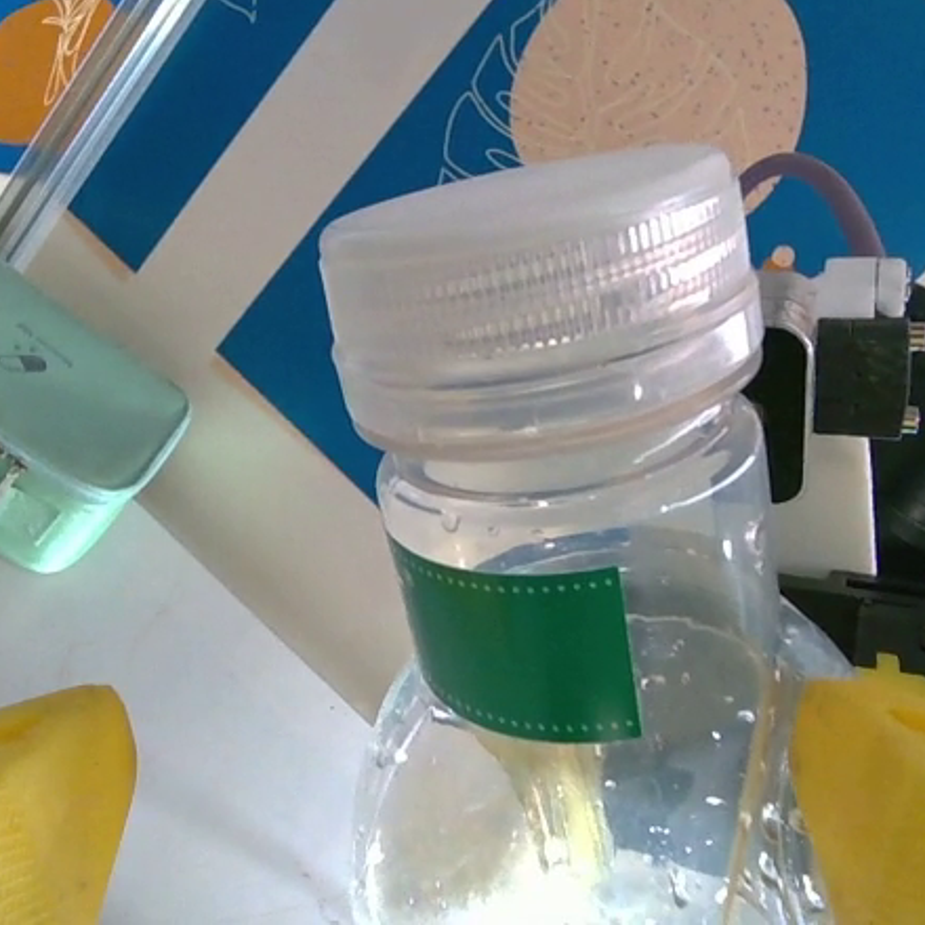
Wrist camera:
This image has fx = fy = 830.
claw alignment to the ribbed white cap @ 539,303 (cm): 0.6 to the right and 5.1 up
